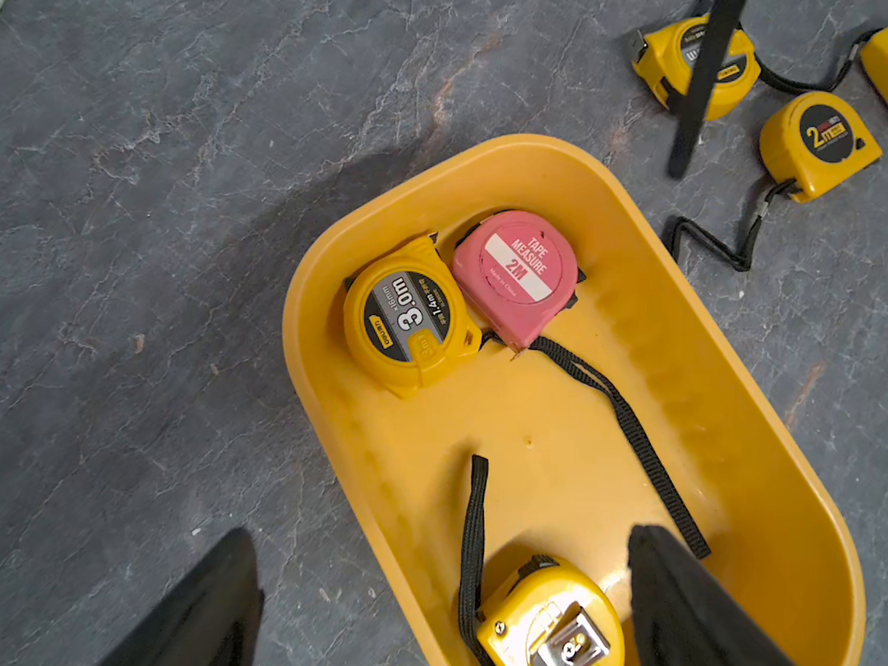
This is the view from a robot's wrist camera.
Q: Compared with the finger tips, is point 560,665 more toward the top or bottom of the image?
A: bottom
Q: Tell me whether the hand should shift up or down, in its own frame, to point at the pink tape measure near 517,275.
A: down
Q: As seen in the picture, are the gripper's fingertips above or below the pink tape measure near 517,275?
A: below
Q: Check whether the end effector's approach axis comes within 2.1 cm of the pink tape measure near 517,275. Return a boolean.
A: false
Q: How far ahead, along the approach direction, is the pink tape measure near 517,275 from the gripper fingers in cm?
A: 16.0 cm
